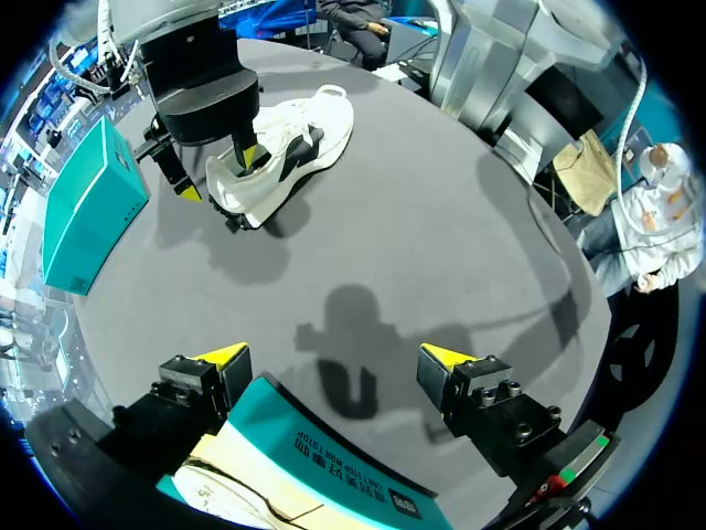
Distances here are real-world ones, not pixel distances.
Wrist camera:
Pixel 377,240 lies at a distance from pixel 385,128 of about 9.4in.
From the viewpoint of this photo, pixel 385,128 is 15.5in away.
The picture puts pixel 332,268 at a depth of 12.5in.
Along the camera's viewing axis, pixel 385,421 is 10.4in out.
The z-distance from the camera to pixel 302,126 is 11.0in.
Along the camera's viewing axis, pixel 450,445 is 9.9in out.
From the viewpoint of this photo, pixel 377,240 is 13.0in away.
